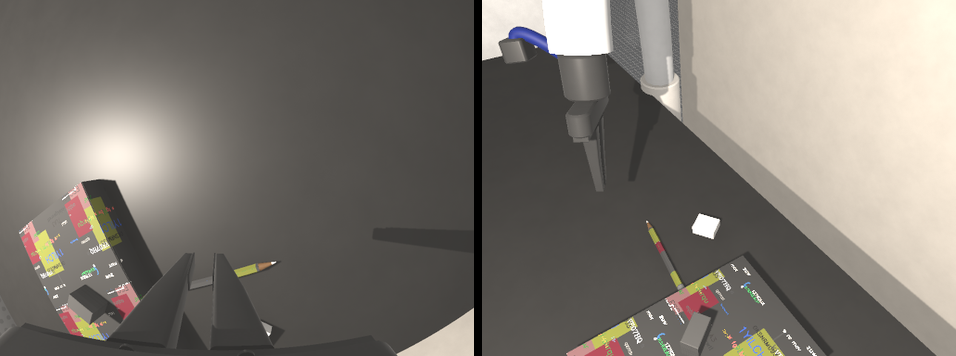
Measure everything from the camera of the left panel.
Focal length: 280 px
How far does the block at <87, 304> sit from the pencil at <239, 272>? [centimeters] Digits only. 17.6
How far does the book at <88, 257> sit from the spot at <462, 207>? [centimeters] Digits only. 42.0
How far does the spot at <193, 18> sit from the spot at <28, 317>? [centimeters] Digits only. 57.5
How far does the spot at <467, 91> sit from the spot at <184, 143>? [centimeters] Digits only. 31.0
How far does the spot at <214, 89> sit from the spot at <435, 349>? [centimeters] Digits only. 73.9
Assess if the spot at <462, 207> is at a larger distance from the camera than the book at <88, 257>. nope
